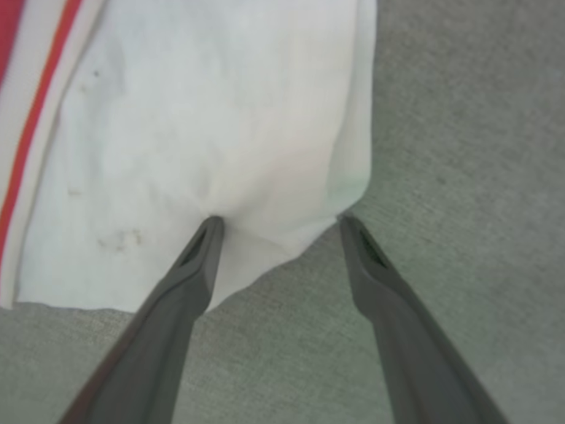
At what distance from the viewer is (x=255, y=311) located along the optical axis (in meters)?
0.114

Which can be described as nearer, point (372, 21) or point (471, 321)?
point (372, 21)

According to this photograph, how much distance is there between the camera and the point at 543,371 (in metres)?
0.127

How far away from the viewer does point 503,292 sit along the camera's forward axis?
0.117 meters

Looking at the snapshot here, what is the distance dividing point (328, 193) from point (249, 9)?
60 mm

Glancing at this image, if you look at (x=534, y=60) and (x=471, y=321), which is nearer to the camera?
(x=534, y=60)

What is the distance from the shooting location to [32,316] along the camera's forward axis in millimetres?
112

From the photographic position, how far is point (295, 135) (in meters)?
0.094

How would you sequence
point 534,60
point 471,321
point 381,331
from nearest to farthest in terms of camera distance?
point 381,331, point 534,60, point 471,321

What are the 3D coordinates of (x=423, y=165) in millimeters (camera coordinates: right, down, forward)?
(48, -16, 103)

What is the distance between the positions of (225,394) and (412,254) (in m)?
0.095

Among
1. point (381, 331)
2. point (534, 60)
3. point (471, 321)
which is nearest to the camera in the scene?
point (381, 331)

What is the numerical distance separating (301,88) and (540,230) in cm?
10.3

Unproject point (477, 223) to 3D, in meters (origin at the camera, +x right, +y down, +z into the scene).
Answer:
(0.071, 0.004, 0.109)

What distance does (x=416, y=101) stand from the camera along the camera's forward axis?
0.098m

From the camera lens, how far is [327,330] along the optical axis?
11.7cm

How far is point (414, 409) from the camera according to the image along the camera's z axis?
5.8cm

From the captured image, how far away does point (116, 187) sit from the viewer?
3.82 inches

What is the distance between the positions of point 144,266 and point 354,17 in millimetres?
106

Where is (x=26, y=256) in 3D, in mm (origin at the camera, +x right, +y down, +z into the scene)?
(-92, 16, 103)

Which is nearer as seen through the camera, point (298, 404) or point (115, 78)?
point (115, 78)

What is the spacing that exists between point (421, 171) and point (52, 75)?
12.2cm
